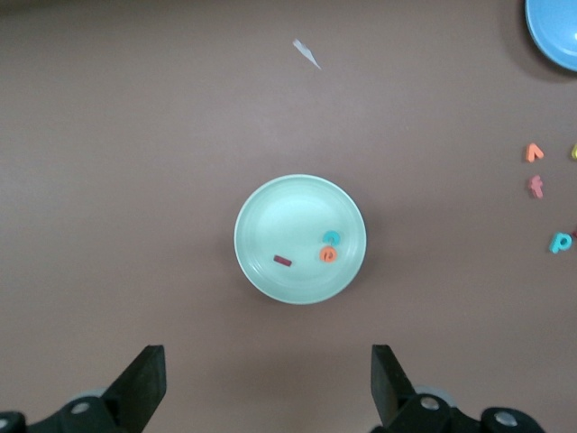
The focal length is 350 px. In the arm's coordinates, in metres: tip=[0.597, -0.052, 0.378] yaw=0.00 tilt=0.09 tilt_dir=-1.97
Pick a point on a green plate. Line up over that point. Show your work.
Green plate: pixel (297, 216)
Going straight down, the gripper lands at: (293, 218)
Gap right in the image: about 0.007 m
Gap up in the image: about 0.003 m
Image right, in the arm's axes = (cos(yaw), sin(yaw)) = (cos(0.00), sin(0.00)) = (1.000, 0.000)
Image up, in the arm's axes = (-sin(yaw), cos(yaw)) = (0.000, 1.000)
Move = gap right * image right + gap up * image up = 0.007 * (1.000, 0.000) + 0.003 * (0.000, 1.000) = (0.007, 0.003) m
Goal = tip + move = (0.597, -0.052) + (0.007, 0.003) = (0.604, -0.049) m
Length of the move = sqrt(0.007^2 + 0.003^2) = 0.008 m
Already lined up (within 0.02 m)? 0.008 < 0.02, so yes
